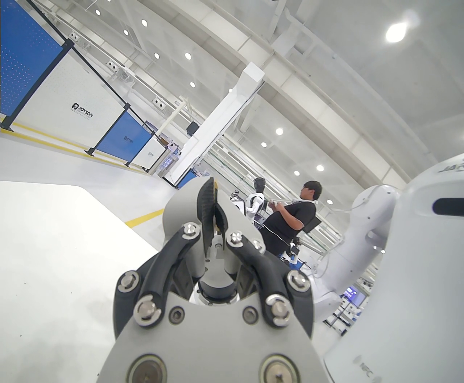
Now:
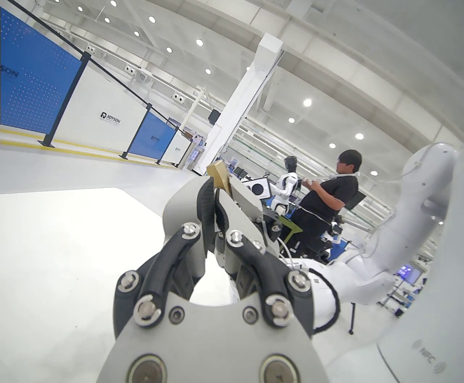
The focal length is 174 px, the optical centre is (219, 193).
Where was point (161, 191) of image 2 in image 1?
[127, 195]
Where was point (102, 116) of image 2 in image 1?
[73, 107]
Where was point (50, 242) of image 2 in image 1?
[1, 239]
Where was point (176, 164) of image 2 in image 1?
[147, 169]
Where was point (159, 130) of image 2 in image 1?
[134, 132]
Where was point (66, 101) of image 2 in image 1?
[36, 85]
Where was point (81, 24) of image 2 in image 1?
[69, 10]
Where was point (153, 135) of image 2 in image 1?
[127, 136]
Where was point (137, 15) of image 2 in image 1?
[130, 15]
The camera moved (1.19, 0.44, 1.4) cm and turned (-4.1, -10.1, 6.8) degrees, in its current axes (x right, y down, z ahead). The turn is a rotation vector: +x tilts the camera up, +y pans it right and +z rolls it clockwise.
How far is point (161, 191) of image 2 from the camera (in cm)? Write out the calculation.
In image 1: (127, 195)
Lens distortion: small
Without the rotation = (127, 195) rotated by (4.1, 10.1, -6.8) degrees = (163, 191)
Disparity in x = 163 − 161 = 2 px, too small to triangulate
Estimated depth ≈ 293.6 cm
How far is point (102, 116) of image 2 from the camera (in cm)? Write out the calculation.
In image 1: (73, 107)
Lens distortion: too large to triangulate
Estimated depth ≈ 242.5 cm
